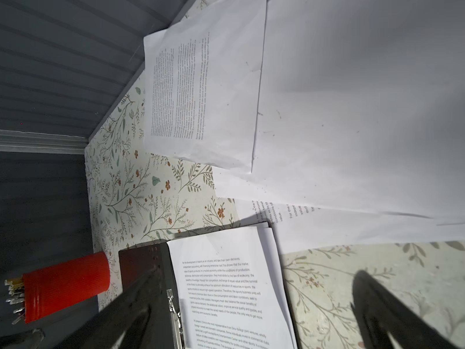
[INFO] forward distance from fingertips along the gripper's axis to the printed page seen at (204, 56) (cm): 26.8
[INFO] forward distance from fingertips along the gripper's axis to the top sheet seen at (401, 120) (cm): 8.6
[INFO] the top sheet seen at (401, 120) in-plane TCP correction (cm): 11.2 right, 5.2 up
